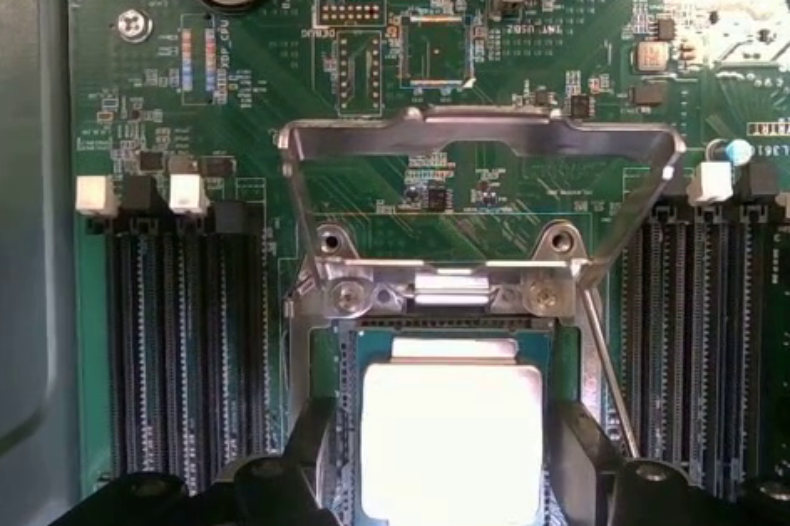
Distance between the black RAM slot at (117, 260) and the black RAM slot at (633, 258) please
around 12.4 centimeters

